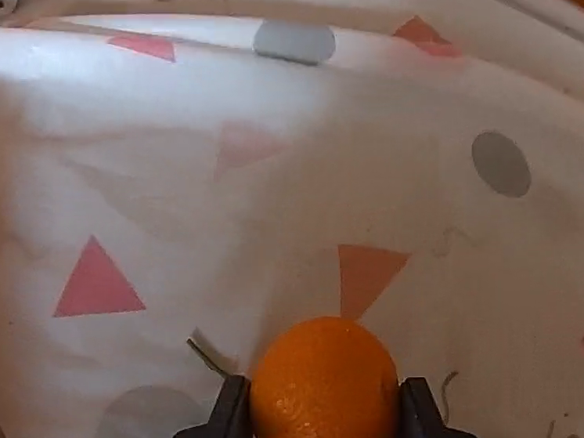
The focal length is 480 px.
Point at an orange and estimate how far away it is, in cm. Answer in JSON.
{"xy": [325, 384], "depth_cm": 9.9}
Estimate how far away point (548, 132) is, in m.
0.196
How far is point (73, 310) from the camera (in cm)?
12.3
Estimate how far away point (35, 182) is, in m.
0.136
